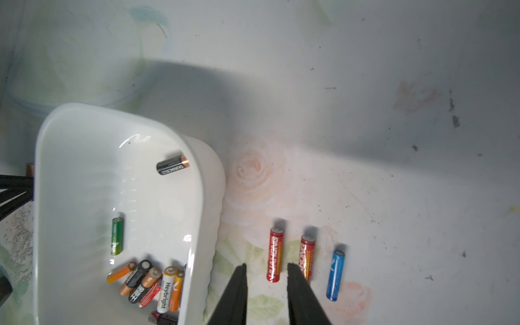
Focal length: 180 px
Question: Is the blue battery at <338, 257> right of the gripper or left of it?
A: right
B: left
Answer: A

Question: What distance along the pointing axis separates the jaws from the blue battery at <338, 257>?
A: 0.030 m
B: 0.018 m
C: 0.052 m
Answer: C

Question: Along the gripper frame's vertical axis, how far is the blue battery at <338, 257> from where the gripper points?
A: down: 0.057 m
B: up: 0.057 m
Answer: A

